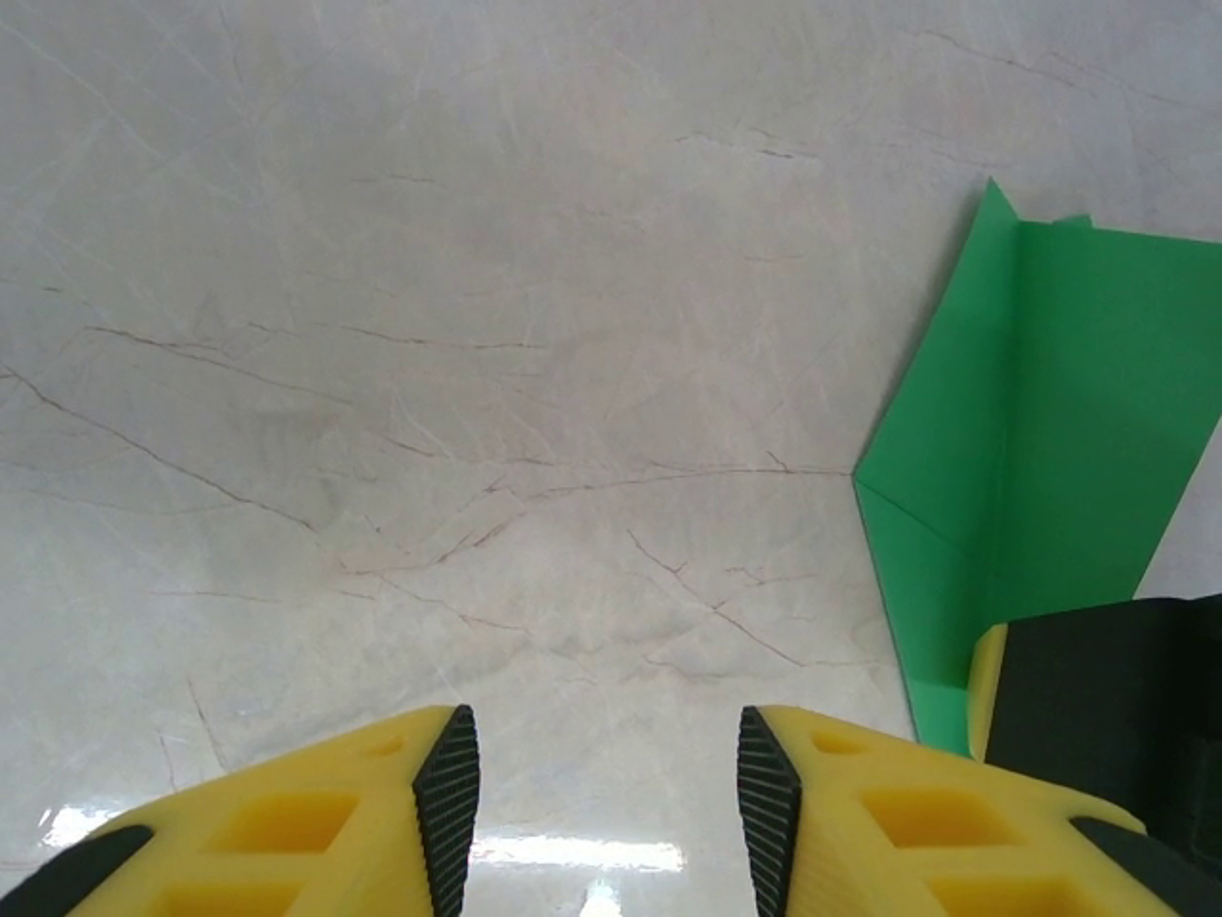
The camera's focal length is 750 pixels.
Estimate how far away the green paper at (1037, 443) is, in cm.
20.4
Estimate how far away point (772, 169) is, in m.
0.189
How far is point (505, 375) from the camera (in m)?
0.168
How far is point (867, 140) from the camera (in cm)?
19.8
